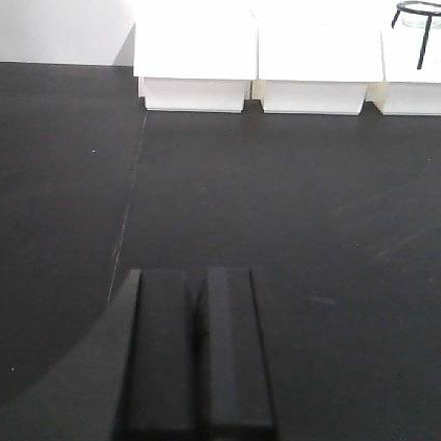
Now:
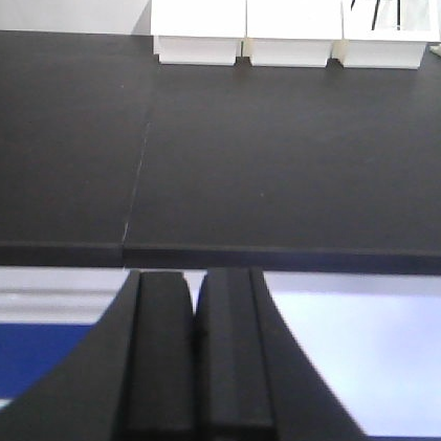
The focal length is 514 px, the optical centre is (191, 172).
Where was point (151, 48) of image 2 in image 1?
[135, 90]
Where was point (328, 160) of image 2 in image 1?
[399, 301]
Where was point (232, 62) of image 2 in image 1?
[238, 108]
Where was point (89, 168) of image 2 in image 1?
[23, 328]
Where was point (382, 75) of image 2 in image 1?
[435, 128]
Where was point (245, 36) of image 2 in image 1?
[257, 77]
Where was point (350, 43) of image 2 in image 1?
[392, 85]
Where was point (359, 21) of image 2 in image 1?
[401, 55]
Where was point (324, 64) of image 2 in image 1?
[357, 111]
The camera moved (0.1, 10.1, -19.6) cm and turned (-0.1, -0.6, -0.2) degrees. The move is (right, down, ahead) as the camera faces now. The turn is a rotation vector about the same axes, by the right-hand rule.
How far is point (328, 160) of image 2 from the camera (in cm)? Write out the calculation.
Same point in image 1: (399, 301)
Lens distortion: small
Without the rotation = (399, 301) rotated by (0.1, 0.6, 0.2) degrees = (405, 301)
Parallax in y = 301 − 160 = 141 px
Pixels from centre = 301 − 172 = 129 px
Depth = (focal length × move down − pixels from centre × move ahead) / parallax = (514 × 10.1 − 129 × (-19.6)) / 141 = (5191.4 − (-2528.4)) / 141 = 7719.8 / 141 = 54.8 cm
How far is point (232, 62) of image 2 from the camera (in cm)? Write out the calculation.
Same point in image 1: (238, 108)
Lens distortion: small
Without the rotation = (238, 108) rotated by (0.1, 0.6, 0.2) degrees = (244, 107)
Parallax in y = 107 − 62 = 45 px
Pixels from centre = 107 − 172 = -65 px
Depth = (focal length × move down − pixels from centre × move ahead) / parallax = (514 × 10.1 − (-65) × (-19.6)) / 45 = (5191.4 − 1274) / 45 = 3917.4 / 45 = 87.1 cm
